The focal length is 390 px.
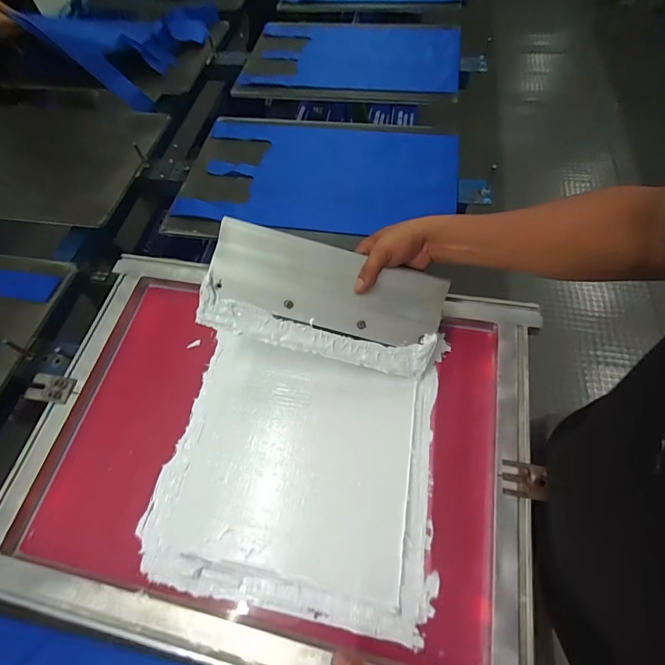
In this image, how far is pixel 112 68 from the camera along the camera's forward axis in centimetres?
103.3

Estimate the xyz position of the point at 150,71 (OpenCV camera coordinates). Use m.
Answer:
(-0.503, -0.723, 1.068)

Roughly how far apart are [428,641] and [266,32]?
4.905 feet

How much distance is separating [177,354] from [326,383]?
0.777ft

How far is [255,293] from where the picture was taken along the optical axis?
49.5 cm

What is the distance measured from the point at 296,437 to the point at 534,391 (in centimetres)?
119.6

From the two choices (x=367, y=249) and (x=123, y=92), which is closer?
(x=367, y=249)

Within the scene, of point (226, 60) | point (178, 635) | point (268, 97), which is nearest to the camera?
point (178, 635)

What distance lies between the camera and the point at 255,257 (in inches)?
19.13

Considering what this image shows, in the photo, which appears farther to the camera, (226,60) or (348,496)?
(226,60)

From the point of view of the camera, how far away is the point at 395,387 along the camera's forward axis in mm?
541

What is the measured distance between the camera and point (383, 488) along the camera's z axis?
487mm

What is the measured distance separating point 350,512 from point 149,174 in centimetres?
86.0

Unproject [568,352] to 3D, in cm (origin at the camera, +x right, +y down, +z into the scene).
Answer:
(88.4, 7.3, 146.1)

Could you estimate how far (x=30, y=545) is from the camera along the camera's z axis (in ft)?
1.587

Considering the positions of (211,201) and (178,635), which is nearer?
(178,635)

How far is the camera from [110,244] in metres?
0.933

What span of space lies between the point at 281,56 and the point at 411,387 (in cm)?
103.1

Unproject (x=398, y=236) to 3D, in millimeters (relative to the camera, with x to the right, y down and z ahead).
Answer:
(81, -118, 477)

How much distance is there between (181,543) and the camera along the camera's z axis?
1.572 feet

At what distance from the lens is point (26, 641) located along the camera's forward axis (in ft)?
1.563

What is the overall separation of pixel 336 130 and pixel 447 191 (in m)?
0.309

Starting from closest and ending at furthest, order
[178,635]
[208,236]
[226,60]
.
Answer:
[178,635] → [208,236] → [226,60]
